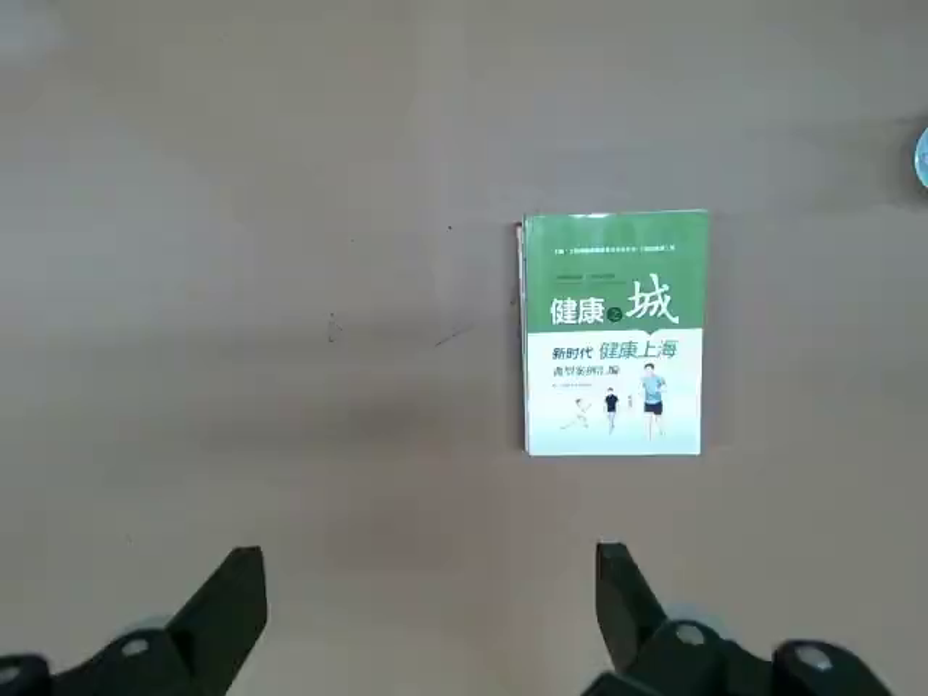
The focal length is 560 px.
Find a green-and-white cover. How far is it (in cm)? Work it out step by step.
Position in the image: (614, 283)
Endpoints: (613, 214), (620, 453)
Size in pixels = sqrt((620 - 613)^2 + (453 - 214)^2) = 239 px
True size ≈ 23.7 cm
Distance = focal length * true size / size in pixels = 560 * 23.7 / 239 = 55.5 cm
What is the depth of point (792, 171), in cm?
56.0
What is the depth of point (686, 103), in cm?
55.4
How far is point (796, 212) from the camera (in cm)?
56.6
